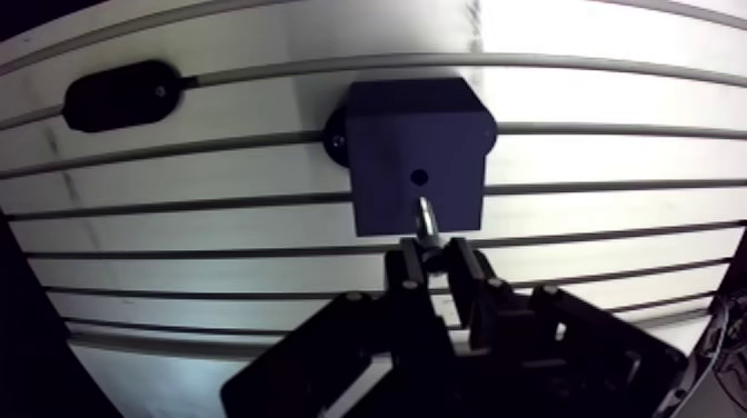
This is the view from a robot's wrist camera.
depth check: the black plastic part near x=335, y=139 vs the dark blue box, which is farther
the black plastic part
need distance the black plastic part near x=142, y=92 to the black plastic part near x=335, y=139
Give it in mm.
141 mm
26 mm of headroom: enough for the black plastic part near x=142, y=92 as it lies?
yes
